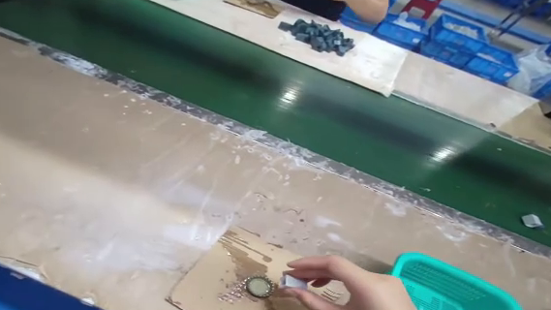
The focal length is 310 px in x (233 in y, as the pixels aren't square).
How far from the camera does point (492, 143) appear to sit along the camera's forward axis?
864 millimetres

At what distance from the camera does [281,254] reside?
0.359 metres

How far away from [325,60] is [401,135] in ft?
1.070

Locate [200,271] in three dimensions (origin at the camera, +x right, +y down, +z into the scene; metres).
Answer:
(-0.077, 0.163, 0.301)

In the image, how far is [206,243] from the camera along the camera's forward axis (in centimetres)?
33.7

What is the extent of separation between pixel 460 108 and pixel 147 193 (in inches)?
34.23

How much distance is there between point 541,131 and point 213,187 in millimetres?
951

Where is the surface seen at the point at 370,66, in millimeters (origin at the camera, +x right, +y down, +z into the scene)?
(213, -262, 960)

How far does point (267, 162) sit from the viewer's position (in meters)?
0.506

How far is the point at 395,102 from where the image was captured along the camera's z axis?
854mm

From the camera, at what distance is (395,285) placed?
239 millimetres

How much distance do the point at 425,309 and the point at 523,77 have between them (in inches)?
149.00

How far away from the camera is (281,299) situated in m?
0.300

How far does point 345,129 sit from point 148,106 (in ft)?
1.195

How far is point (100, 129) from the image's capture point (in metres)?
0.434

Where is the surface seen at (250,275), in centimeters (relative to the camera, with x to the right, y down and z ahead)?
(-2.3, 17.3, 31.4)

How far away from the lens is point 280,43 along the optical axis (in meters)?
0.901
